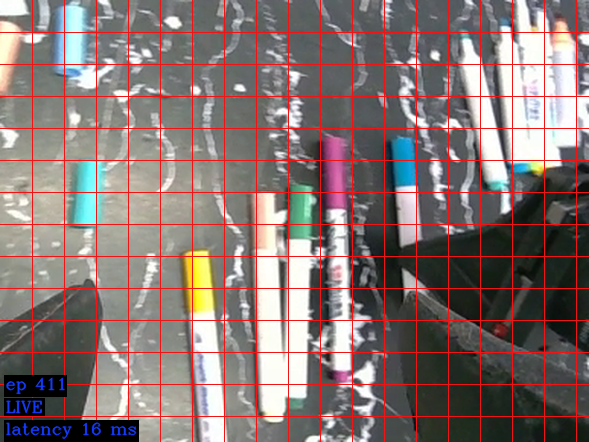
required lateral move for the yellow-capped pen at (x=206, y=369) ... Left
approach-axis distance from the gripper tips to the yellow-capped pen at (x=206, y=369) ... 5.6 cm
